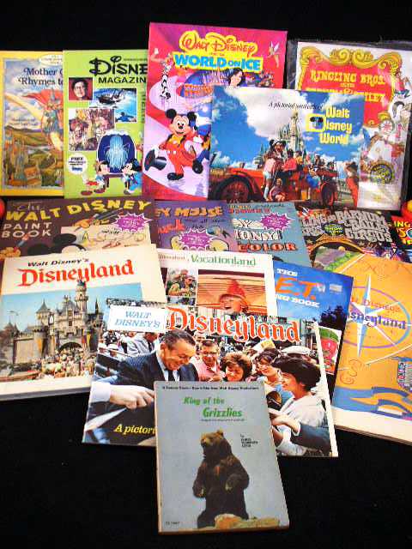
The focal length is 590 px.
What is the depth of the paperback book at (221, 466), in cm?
65.5
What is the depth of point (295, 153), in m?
1.08
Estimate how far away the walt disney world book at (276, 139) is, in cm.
108.5
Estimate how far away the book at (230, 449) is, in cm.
65.5
